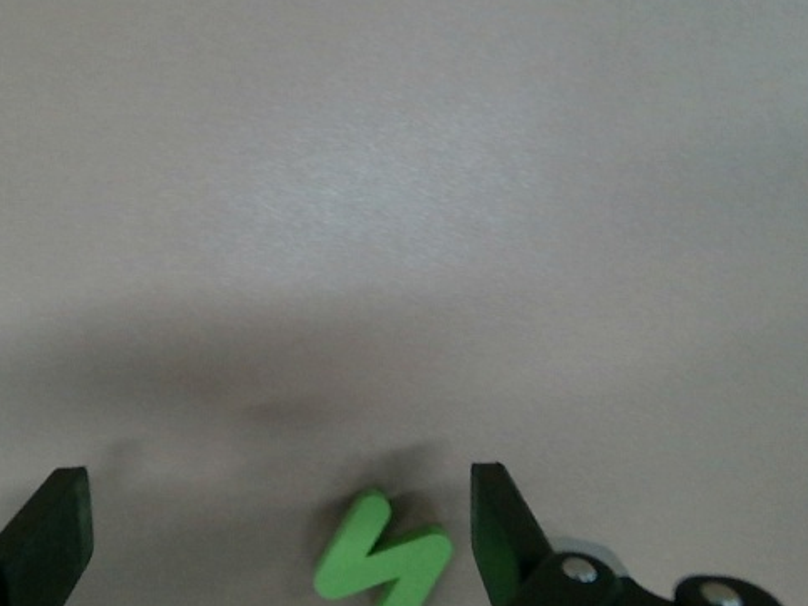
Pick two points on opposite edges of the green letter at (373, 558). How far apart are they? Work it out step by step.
Physical size ~ 3.0 cm
Edge pixels: (334, 535), (429, 591)
Apparent size = sqrt((429 - 334)**2 + (591 - 535)**2) = 110 px
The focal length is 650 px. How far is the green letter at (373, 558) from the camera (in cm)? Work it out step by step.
Distance = focal length * physical size / apparent size = 650 * 3.0 / 110 = 17.7 cm
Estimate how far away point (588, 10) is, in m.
0.18
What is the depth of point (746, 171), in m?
0.18
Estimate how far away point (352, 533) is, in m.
0.17
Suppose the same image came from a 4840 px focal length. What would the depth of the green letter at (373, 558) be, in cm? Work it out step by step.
Distance = focal length * physical size / apparent size = 4840 * 3.0 / 110 = 132.0 cm
